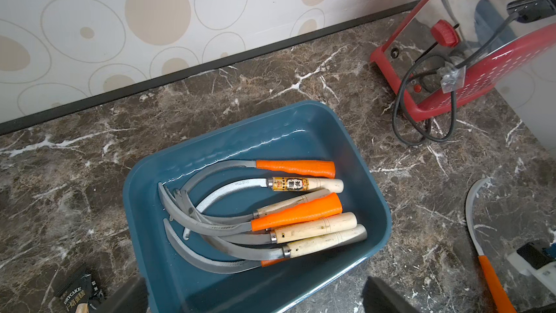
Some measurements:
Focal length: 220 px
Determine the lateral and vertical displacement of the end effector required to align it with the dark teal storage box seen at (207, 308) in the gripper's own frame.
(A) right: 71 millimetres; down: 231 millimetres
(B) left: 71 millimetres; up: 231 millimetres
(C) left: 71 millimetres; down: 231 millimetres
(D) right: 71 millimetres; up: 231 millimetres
C
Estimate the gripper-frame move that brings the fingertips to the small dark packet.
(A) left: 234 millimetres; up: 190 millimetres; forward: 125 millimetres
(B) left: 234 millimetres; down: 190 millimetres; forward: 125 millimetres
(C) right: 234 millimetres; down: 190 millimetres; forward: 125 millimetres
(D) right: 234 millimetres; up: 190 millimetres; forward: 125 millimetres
B
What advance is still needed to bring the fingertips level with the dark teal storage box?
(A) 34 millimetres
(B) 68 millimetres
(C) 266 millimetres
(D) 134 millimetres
D
